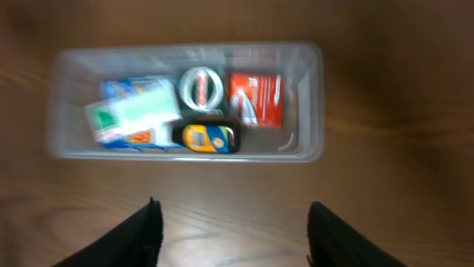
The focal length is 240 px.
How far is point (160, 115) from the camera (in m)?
0.33
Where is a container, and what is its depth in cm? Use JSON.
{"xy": [87, 66], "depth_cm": 31.6}
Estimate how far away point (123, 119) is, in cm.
33.6
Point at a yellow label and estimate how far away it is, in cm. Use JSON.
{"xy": [198, 143], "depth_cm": 31.4}
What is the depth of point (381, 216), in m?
0.34
